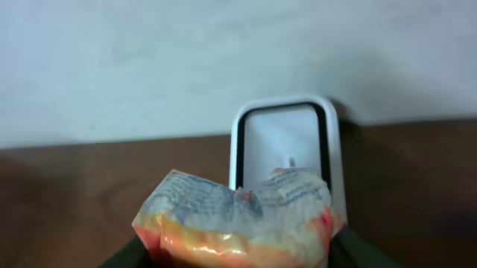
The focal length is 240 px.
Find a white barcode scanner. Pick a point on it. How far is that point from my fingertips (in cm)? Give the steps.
Where the fingertips would meet: pixel (235, 221), depth ≈ 9.5 cm
White barcode scanner: pixel (283, 138), depth ≈ 18.6 cm
Ahead = object depth - fingertip depth = 18.6 - 9.5 = 9.1 cm
Right of the fingertips ≈ 3.6 cm
Down from the fingertips ≈ -3.1 cm
Distance = √(ahead² + right² + down²) = √(9.1² + 3.6² + (-3.1)²) = 10.3 cm
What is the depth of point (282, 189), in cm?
7.7
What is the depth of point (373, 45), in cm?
19.2
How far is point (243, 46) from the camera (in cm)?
22.0
